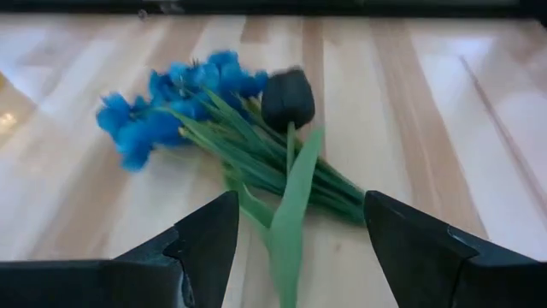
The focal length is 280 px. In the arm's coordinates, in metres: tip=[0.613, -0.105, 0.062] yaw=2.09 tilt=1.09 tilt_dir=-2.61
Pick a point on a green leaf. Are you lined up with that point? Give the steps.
Green leaf: pixel (293, 213)
Where the gripper would land, going straight down: (297, 249)
Error right in the picture ~ -0.002 m
Error up in the picture ~ 0.017 m
Picture right, in the arm's axes = (cos(yaw), sin(yaw)) = (cos(2.09), sin(2.09)) = (-0.496, 0.868)
Picture up, in the arm's axes = (-sin(yaw), cos(yaw)) = (-0.868, -0.496)
Move = error right * picture right + error up * picture up = -0.002 * (-0.496, 0.868) + 0.017 * (-0.868, -0.496) = (-0.014, -0.010) m
Target = tip + move = (0.613, -0.105) + (-0.014, -0.010) = (0.599, -0.115) m
Distance to move = sqrt((-0.014)**2 + (-0.010)**2) = 0.017 m
Lined up (within 0.02 m)? 0.017 < 0.02, so yes
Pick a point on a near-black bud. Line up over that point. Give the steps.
Near-black bud: pixel (287, 97)
Where the gripper would land, going straight down: (297, 249)
Error right in the picture ~ -0.003 m
Error up in the picture ~ 0.087 m
Picture right, in the arm's axes = (cos(yaw), sin(yaw)) = (cos(2.09), sin(2.09)) = (-0.496, 0.868)
Picture up, in the arm's axes = (-sin(yaw), cos(yaw)) = (-0.868, -0.496)
Move = error right * picture right + error up * picture up = -0.003 * (-0.496, 0.868) + 0.087 * (-0.868, -0.496) = (-0.074, -0.046) m
Target = tip + move = (0.613, -0.105) + (-0.074, -0.046) = (0.539, -0.151) m
Distance to move = sqrt((-0.074)**2 + (-0.046)**2) = 0.087 m
Lined up already (within 0.02 m)? 0.087 >= 0.02, so no
